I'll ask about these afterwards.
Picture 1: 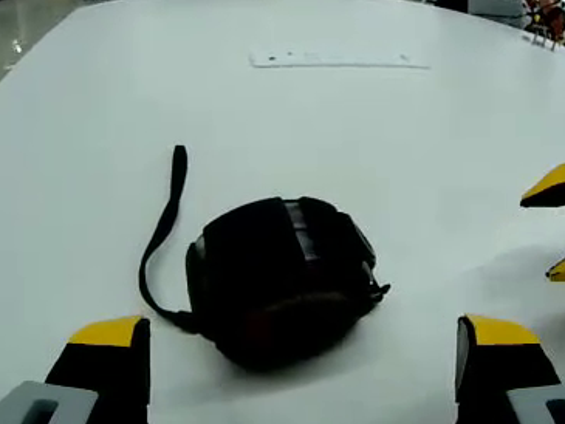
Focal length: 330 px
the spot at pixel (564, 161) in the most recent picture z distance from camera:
33 cm
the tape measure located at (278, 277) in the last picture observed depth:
12 cm
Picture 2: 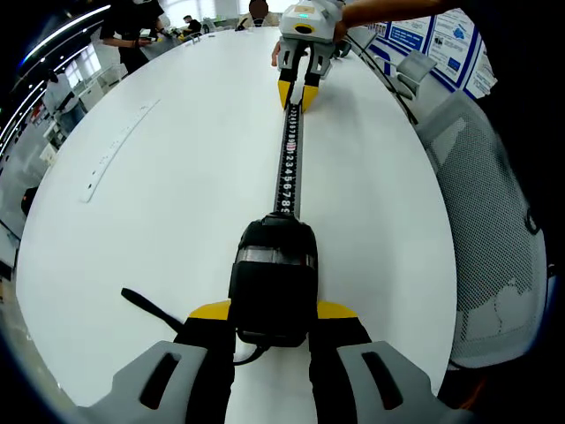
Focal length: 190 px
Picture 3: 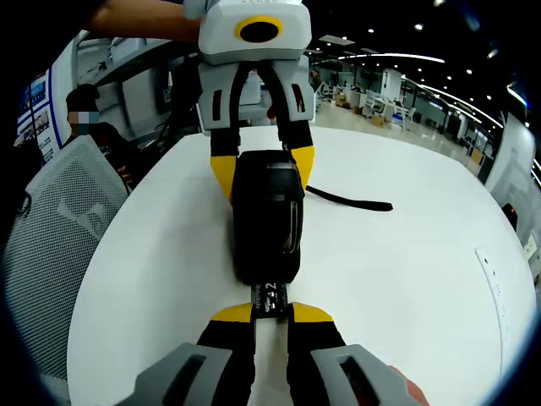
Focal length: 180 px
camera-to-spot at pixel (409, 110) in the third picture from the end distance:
37 cm
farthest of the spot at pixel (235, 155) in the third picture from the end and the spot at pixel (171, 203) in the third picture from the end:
The spot at pixel (235, 155) in the third picture from the end
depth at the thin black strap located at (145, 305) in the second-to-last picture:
14 cm
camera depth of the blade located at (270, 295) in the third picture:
12 cm
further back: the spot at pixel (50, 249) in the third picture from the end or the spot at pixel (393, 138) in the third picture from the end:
The spot at pixel (393, 138) in the third picture from the end
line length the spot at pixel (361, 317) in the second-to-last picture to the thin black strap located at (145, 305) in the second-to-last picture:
22 cm
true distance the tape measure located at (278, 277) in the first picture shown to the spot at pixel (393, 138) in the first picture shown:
26 cm
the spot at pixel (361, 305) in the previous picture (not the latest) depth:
15 cm
